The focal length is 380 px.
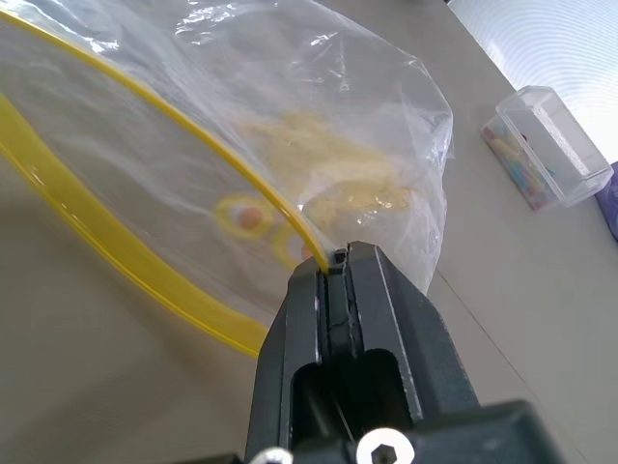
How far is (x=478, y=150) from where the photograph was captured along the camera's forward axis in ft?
1.373

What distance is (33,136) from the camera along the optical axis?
130mm

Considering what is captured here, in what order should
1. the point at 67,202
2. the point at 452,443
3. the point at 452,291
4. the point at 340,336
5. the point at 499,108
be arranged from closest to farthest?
the point at 452,443, the point at 340,336, the point at 67,202, the point at 452,291, the point at 499,108

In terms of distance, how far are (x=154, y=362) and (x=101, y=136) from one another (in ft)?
0.283

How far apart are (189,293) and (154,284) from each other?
0.041 ft

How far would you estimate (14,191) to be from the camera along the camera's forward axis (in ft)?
0.451

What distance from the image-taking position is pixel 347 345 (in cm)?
6.6

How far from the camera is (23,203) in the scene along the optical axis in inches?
5.42

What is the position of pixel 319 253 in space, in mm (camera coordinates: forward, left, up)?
(86, -4, -5)

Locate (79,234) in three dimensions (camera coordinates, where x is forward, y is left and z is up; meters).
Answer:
(0.132, 0.078, -0.001)

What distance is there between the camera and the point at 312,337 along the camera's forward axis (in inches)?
2.57

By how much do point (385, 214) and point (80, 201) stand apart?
0.105 metres

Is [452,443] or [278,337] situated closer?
[452,443]

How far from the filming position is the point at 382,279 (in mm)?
71

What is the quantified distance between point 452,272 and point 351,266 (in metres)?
0.220

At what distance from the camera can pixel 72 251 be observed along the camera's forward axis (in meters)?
0.137

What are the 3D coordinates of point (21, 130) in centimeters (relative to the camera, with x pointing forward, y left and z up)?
(12.9, 9.6, 3.5)

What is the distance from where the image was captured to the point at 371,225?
128 millimetres

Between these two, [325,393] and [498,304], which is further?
[498,304]

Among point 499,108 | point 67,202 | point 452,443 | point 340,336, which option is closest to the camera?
point 452,443

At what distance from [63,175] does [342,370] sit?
11.9 centimetres

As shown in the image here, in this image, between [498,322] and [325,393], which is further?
[498,322]
